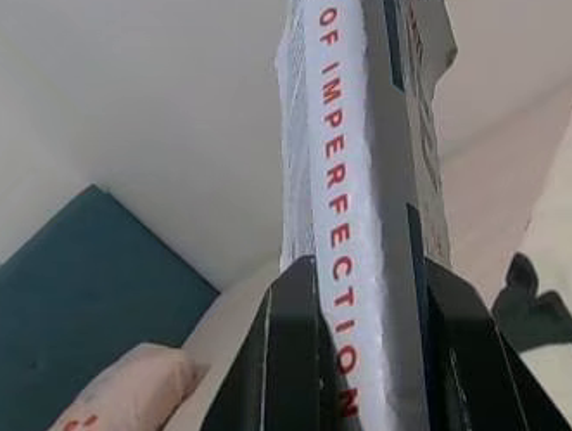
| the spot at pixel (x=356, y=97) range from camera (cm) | 10.0 |
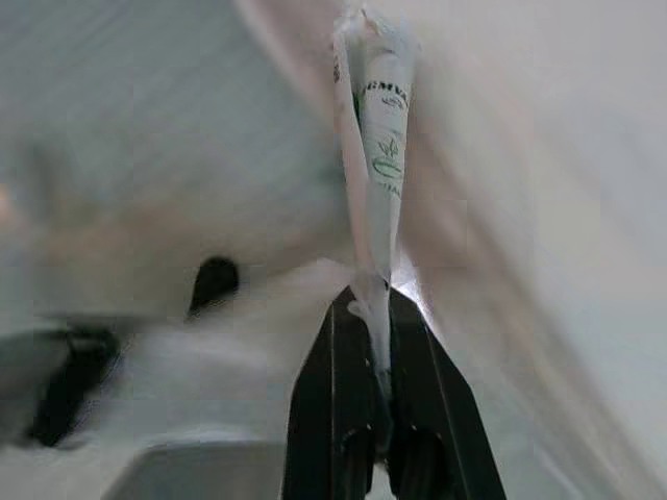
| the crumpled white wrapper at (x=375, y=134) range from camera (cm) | 11.4 |
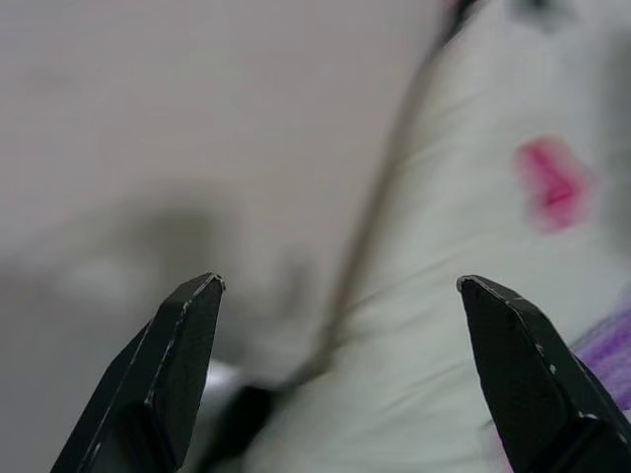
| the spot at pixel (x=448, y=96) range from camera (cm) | 25.9 |
